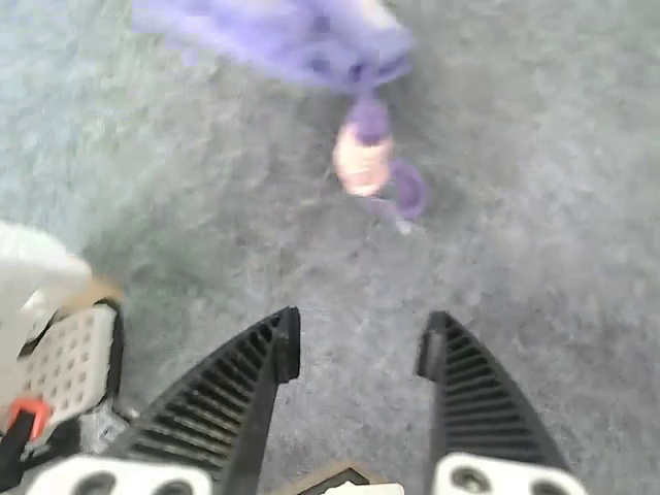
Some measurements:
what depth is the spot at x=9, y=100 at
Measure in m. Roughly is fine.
That's 0.30 metres.
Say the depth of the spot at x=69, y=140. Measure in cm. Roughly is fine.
Close to 29 centimetres.
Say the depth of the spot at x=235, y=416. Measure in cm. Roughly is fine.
I'd estimate 9 centimetres.
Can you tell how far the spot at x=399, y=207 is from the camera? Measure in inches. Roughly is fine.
Maybe 11 inches.
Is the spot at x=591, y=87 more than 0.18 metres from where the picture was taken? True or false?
true
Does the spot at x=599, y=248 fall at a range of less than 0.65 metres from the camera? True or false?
true
